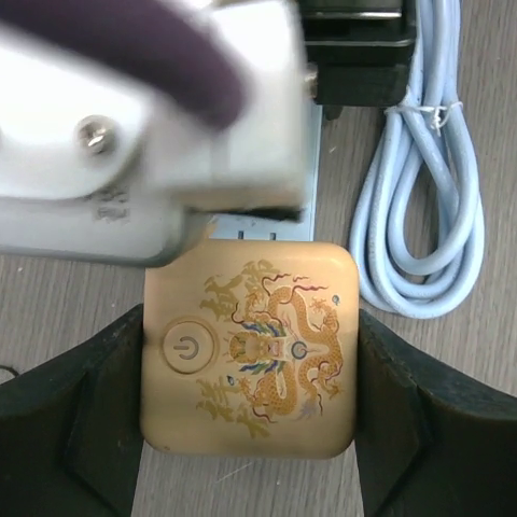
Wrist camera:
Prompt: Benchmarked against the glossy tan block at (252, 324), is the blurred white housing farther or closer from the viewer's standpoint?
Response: closer

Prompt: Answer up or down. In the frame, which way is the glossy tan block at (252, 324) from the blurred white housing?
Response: down

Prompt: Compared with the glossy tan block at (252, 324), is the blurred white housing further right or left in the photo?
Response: left

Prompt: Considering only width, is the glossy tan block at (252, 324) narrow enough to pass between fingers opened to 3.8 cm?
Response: no

